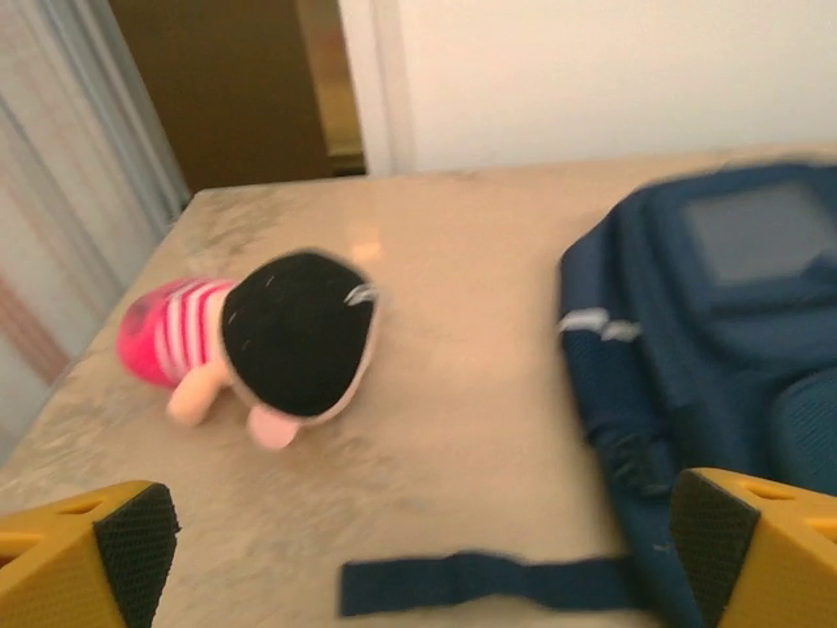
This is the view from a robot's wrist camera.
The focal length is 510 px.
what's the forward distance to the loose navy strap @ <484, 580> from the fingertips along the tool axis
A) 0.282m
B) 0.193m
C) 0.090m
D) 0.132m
C
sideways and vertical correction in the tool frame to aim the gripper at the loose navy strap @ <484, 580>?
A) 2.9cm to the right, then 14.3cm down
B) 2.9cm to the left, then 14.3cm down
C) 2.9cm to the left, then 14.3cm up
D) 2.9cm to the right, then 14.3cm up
A
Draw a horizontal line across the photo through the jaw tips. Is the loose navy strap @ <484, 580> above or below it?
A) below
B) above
A
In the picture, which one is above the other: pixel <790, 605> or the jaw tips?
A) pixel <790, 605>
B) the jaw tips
B
